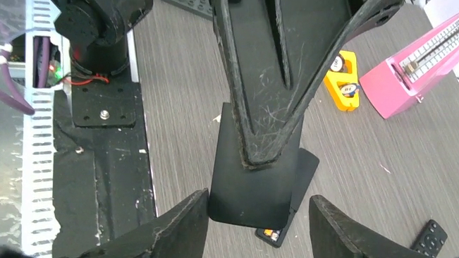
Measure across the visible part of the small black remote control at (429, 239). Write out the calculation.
True span: about 4.2 cm
Opposite edges: (420, 233), (442, 247)
Apparent span = sqrt((442 - 420)^2 + (247 - 233)^2) = 26 px
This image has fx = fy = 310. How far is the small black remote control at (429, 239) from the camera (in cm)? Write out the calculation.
Distance = focal length * true span / apparent span = 310 * 4.2 / 26 = 50.1 cm
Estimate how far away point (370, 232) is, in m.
0.094
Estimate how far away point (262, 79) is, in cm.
13.1
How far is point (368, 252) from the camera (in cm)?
7.6
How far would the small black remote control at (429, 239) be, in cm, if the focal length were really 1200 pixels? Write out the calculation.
Distance = focal length * true span / apparent span = 1200 * 4.2 / 26 = 193.8 cm
